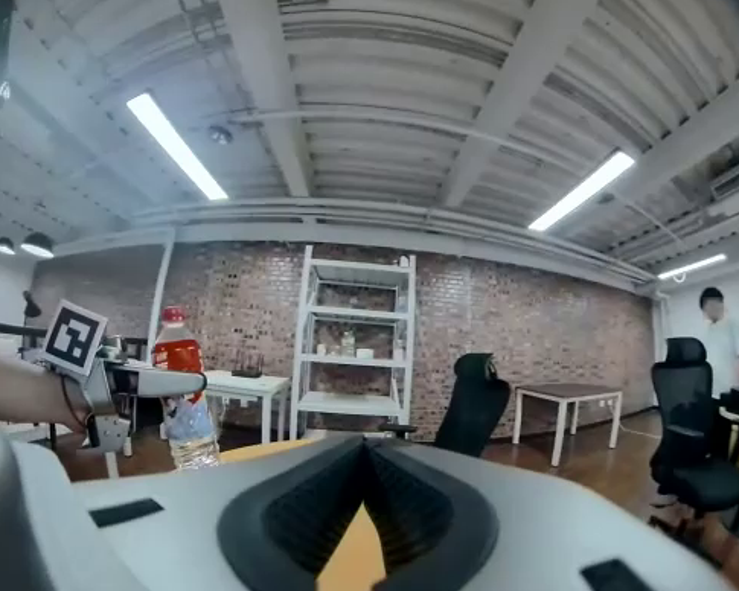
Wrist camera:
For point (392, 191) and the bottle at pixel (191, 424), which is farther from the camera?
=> Point (392, 191) is deeper.
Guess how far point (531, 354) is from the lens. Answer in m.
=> Estimated at 2.59 m.
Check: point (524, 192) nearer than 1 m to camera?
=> no
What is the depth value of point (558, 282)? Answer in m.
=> About 2.91 m from the camera.
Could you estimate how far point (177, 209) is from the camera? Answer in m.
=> Somewhere near 2.45 m.
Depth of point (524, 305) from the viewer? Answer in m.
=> Close to 2.76 m.
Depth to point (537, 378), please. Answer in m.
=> I'd say 2.51 m.
